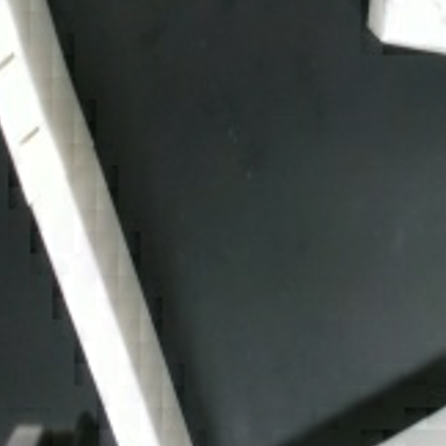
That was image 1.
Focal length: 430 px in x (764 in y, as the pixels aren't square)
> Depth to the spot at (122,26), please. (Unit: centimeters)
around 21.5 cm
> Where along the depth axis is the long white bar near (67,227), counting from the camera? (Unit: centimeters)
around 20.8 cm
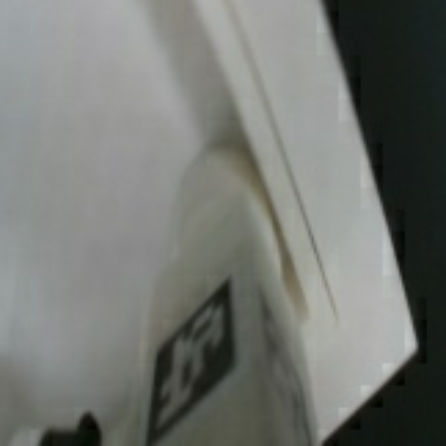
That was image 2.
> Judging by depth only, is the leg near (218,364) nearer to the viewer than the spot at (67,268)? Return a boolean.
true
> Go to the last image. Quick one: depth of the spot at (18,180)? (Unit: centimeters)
around 14.8 cm
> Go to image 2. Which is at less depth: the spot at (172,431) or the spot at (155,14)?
the spot at (172,431)
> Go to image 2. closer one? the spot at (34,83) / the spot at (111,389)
the spot at (34,83)
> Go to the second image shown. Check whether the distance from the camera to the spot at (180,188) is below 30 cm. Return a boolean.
true
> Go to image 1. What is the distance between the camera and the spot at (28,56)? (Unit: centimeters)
around 20.0 cm
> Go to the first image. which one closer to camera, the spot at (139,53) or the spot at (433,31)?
the spot at (433,31)
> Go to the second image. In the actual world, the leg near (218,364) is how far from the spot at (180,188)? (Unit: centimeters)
around 7.4 cm
